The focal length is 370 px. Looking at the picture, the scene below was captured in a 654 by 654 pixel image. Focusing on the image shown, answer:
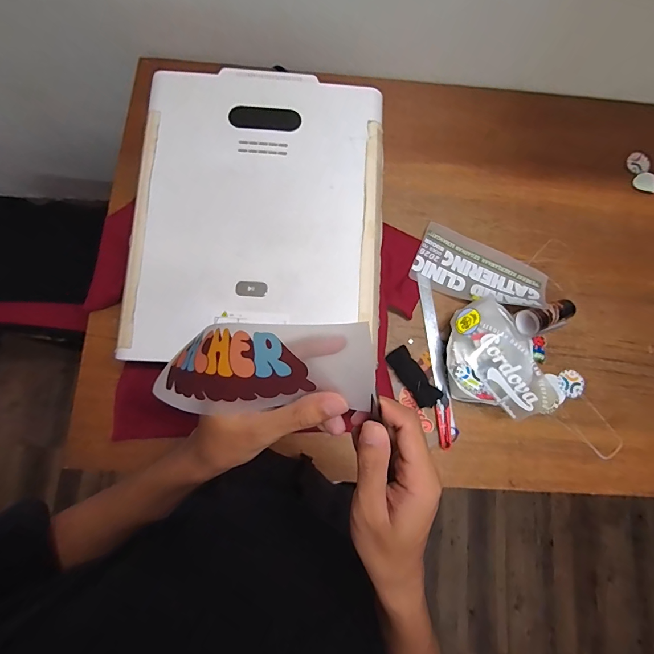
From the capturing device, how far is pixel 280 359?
0.227 meters

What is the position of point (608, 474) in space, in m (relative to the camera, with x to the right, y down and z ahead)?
(0.560, 0.292, 0.739)

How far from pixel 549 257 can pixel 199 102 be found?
0.760 meters

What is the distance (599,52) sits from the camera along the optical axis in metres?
0.868

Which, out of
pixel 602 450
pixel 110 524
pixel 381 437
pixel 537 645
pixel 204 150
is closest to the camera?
pixel 381 437

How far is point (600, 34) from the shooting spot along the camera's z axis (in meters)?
0.842

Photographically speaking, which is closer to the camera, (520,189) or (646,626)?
(520,189)

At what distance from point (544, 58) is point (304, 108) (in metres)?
0.656

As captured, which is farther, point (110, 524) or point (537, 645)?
point (537, 645)

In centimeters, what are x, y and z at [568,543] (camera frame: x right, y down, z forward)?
(94.3, 84.3, 145.1)

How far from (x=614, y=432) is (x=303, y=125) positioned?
83.2 cm

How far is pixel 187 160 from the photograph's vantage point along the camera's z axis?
62.3 centimetres

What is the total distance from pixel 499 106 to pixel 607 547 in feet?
5.438

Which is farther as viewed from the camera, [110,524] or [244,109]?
[244,109]

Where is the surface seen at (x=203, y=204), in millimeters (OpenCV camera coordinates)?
(-203, -201, 611)

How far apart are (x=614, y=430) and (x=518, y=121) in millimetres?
723

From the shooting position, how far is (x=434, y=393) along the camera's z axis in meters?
0.731

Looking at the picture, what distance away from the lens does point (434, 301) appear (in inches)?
30.74

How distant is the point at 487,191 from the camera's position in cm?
83.8

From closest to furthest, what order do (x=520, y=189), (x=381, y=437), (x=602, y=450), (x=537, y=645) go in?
(x=381, y=437), (x=602, y=450), (x=520, y=189), (x=537, y=645)

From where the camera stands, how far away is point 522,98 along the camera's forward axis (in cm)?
92.4

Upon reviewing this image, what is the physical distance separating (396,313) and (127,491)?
576 mm

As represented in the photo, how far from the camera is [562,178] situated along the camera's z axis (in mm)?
861
